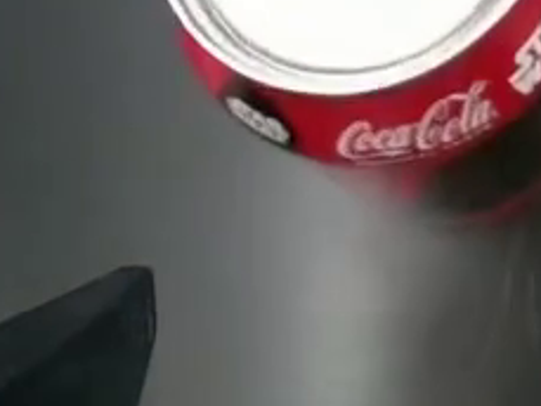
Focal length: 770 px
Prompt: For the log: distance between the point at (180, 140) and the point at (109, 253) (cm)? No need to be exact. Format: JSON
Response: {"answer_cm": 4}

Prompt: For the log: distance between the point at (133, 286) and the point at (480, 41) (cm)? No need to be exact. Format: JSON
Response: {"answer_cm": 5}

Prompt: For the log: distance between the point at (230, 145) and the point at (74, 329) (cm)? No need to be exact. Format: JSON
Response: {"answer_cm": 15}

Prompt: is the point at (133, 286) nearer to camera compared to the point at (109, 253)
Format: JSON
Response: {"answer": true}

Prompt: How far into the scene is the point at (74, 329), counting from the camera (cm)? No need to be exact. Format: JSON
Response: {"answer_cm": 9}

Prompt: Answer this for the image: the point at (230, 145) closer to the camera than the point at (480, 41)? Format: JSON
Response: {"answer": false}

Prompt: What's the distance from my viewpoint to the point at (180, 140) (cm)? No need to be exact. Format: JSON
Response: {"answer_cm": 24}

